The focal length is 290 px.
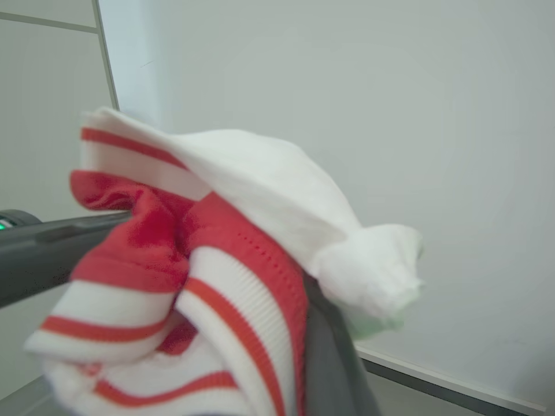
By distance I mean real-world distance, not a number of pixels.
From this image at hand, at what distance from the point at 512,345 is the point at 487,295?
11.8cm

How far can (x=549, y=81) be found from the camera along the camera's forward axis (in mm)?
387

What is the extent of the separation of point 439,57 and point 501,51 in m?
0.089

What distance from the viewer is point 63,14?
0.676 m

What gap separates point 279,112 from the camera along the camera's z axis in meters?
0.680

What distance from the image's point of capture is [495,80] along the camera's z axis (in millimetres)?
427

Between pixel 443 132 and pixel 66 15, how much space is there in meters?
0.873

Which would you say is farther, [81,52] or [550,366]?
[81,52]

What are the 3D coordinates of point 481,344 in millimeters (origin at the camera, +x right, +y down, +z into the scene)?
(423, 283, 529)

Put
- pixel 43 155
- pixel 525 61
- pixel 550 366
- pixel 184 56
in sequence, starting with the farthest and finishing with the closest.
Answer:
pixel 184 56 > pixel 43 155 > pixel 550 366 > pixel 525 61

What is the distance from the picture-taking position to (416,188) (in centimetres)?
53.7

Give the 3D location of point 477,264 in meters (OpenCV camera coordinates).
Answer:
(0.380, 0.107, 0.501)

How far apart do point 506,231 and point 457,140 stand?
7.17 inches

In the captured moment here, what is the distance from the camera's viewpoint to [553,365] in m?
0.457

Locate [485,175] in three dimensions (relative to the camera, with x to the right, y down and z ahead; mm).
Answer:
(358, -57, 464)

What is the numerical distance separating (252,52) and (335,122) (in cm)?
26.4

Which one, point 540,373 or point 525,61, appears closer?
point 525,61

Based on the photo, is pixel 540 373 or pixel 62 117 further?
pixel 62 117

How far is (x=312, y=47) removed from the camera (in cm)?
59.2

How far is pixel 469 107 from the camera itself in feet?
1.499

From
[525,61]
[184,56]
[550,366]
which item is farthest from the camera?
[184,56]

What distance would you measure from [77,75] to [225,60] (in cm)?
36.7

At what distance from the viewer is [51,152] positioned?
664 millimetres
